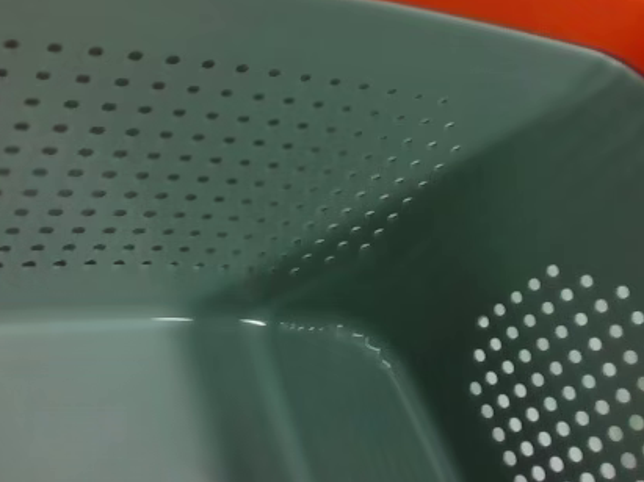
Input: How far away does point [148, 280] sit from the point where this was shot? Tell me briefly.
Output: Its depth is about 35.1 cm.
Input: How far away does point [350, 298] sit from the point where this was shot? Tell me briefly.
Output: Its depth is about 39.8 cm.
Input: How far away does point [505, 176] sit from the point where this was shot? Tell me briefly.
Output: Its depth is about 33.7 cm.
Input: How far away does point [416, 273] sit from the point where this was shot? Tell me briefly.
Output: Its depth is about 38.0 cm.
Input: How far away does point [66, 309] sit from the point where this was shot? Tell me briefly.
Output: Its depth is about 34.8 cm.
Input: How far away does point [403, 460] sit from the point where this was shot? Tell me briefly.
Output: Its depth is about 38.6 cm.
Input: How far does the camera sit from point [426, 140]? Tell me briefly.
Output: 32.0 cm from the camera.
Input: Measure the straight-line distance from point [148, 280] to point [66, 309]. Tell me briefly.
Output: Approximately 3.1 cm.
